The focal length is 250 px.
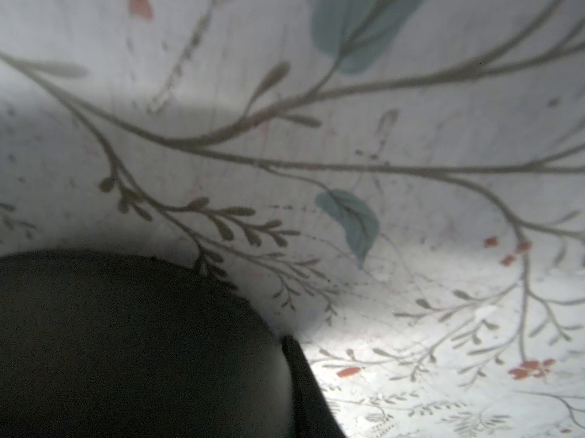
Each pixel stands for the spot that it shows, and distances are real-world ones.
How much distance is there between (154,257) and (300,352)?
2.21 inches

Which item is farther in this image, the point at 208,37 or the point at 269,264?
the point at 269,264

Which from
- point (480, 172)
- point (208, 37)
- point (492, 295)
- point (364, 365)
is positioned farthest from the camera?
point (364, 365)

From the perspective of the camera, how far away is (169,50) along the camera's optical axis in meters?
0.040

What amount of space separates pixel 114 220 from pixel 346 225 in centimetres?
5.9

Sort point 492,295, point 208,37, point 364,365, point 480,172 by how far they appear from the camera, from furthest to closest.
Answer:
point 364,365 → point 492,295 → point 480,172 → point 208,37

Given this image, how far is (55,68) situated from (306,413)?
3.47 inches

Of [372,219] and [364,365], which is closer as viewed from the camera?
[372,219]

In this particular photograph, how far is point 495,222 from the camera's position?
7.0 cm

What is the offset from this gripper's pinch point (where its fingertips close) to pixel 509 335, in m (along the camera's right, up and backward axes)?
(0.091, 0.009, -0.008)

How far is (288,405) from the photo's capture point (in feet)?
0.219

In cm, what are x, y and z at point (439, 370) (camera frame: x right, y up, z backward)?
(6.2, -6.1, -11.6)

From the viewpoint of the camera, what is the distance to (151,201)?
2.17 inches

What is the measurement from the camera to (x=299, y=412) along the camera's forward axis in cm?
6.8

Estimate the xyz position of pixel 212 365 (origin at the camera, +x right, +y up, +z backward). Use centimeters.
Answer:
(-1.9, -3.2, -5.6)

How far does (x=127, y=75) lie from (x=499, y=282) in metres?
0.111

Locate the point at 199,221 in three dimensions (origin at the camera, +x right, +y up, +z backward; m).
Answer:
(-0.024, -0.001, -0.060)

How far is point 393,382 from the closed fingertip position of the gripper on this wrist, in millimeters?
65

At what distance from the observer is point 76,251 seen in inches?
2.38

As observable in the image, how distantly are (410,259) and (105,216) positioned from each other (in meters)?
0.082

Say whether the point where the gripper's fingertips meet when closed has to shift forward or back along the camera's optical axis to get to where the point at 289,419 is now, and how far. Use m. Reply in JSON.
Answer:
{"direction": "back", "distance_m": 0.031}

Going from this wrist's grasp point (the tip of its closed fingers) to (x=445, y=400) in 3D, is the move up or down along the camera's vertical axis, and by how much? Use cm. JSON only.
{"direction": "down", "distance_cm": 3.6}

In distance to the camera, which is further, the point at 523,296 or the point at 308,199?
the point at 523,296

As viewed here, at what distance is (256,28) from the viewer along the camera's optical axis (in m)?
0.040

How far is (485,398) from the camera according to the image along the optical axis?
0.449ft

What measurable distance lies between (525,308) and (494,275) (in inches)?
0.98

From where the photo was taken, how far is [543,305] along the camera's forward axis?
93 millimetres
